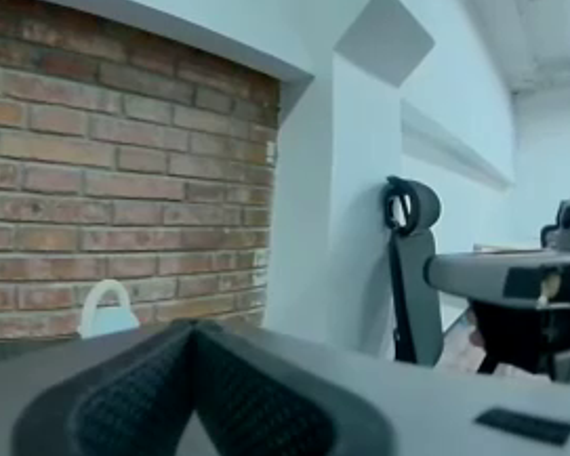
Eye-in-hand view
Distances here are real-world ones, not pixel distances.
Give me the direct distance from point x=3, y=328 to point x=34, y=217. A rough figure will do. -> 9 inches
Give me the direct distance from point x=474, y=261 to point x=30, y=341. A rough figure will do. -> 27 inches
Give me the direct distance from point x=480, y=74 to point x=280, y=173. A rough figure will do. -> 103 inches
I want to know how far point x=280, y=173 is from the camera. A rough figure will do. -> 36 inches
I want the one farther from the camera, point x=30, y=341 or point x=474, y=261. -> point x=30, y=341
